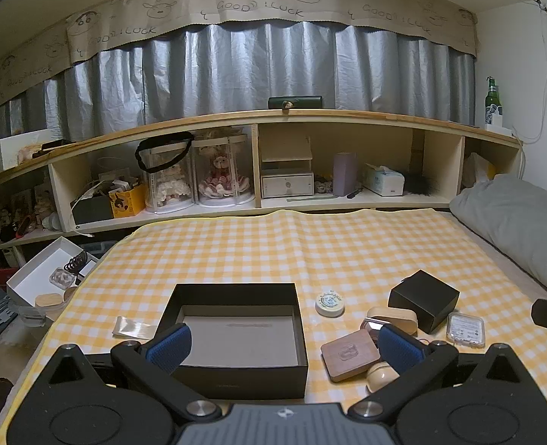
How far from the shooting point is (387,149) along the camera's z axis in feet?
3.425

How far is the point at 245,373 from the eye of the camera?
275 millimetres

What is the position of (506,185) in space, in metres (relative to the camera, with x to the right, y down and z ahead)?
(0.776, -0.155, 0.713)

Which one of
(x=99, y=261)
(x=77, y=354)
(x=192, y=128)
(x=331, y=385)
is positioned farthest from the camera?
(x=192, y=128)

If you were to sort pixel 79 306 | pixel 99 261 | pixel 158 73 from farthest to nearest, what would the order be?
pixel 158 73 > pixel 99 261 > pixel 79 306

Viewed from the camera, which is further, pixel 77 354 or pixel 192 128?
pixel 192 128

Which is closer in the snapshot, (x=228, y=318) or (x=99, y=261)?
(x=228, y=318)

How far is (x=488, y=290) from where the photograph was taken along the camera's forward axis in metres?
0.473

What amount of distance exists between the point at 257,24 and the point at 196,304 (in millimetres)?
1007

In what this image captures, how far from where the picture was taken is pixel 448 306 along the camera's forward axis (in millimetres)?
404

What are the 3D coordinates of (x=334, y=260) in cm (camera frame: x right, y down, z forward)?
(13.5, 8.3, 61.7)

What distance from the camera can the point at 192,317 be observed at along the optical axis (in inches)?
17.74

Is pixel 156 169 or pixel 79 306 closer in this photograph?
pixel 79 306

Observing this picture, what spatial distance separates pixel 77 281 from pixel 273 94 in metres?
0.940

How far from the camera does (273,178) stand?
0.908 meters

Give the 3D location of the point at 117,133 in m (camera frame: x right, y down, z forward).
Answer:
(-0.456, -0.275, 0.718)

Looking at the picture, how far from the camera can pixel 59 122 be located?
0.944m

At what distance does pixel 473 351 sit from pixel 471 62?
131.1 cm

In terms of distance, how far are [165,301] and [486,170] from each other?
1.210 m

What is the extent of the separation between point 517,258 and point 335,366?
0.609 metres

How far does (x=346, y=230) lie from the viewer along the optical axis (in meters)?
0.739

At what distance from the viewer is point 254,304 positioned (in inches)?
17.81

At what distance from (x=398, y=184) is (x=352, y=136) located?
0.259 metres
